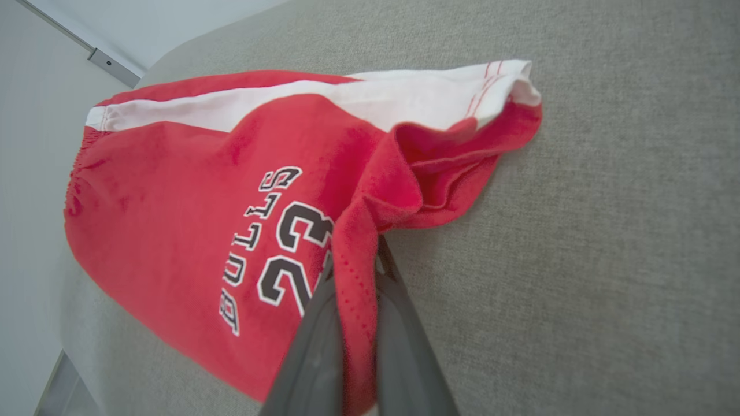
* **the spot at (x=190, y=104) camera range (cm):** 17.8
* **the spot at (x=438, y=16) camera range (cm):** 17.6
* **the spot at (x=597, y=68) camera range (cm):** 11.7
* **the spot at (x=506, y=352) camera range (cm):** 9.4
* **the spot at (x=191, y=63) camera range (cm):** 35.9
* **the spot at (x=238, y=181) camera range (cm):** 13.2
